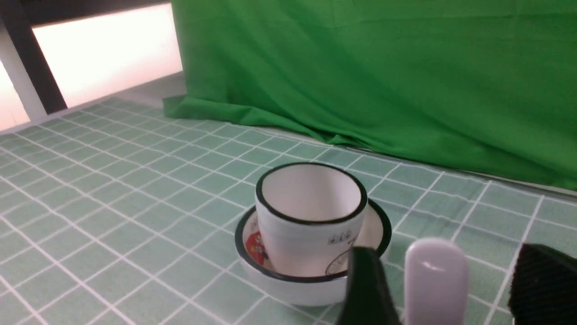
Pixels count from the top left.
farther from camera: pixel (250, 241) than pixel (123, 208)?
No
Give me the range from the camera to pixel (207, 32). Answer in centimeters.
Approximately 61.4cm
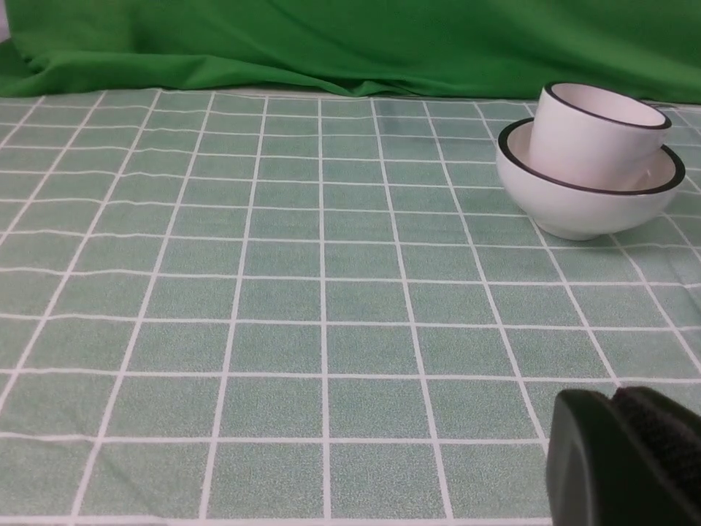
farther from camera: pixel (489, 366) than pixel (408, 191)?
No
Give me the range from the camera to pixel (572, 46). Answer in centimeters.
Approximately 60.8cm
